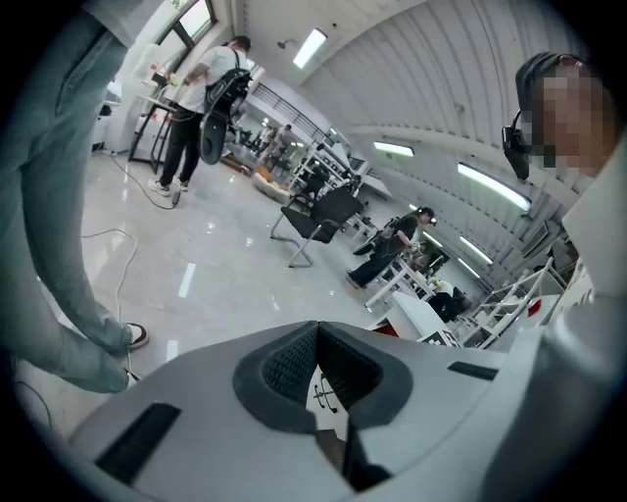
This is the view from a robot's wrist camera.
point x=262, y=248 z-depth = 152 centimeters
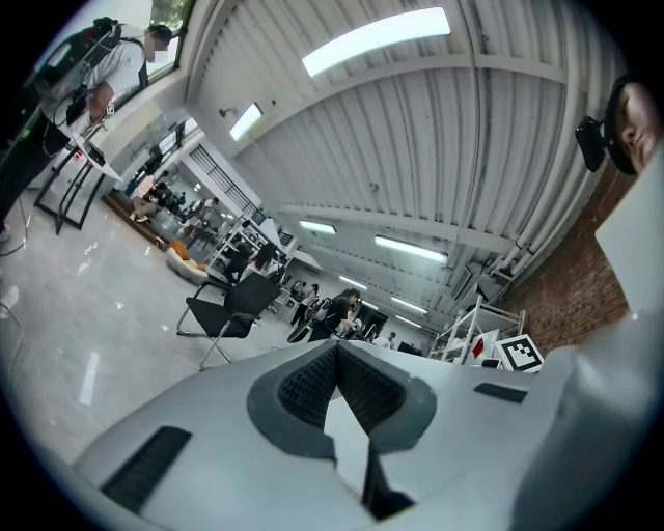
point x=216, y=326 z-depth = 107 centimeters
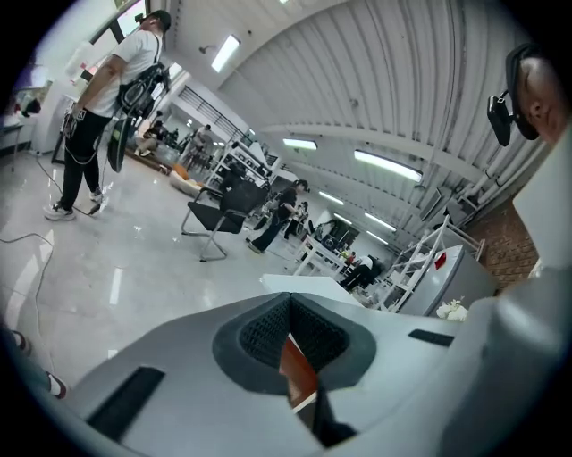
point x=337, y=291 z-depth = 65 centimeters
